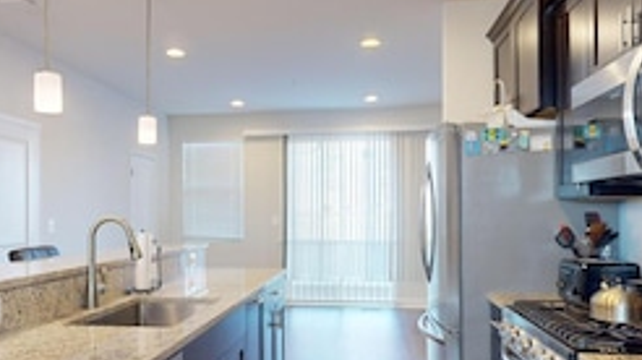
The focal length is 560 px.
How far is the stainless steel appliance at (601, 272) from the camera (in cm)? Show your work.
Edges: (556, 276), (640, 276)
Actual size ≈ 34.7 cm
Size in the image = 640 − 556 = 84 px
Distance from the camera = focal length × actual size ÷ size in the image = 560 × 34.7 ÷ 84 = 231.3 cm
